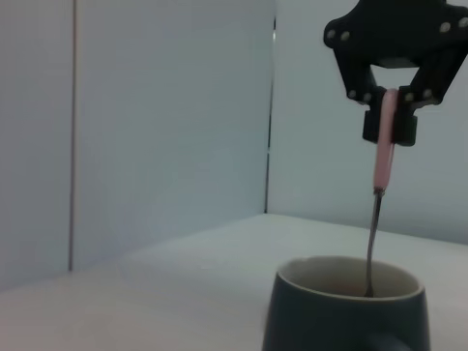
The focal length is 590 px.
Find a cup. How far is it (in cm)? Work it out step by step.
Location: (345, 327)
Edges: (267, 317), (426, 317)
Size in pixels = 426 - 267 = 159 px
Physical size ≈ 8.3 cm
Distance = focal length × physical size / size in pixels = 590 × 8.3 / 159 = 30.8 cm
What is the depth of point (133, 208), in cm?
69.4
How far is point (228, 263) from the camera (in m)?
0.67
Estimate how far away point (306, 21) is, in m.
0.91
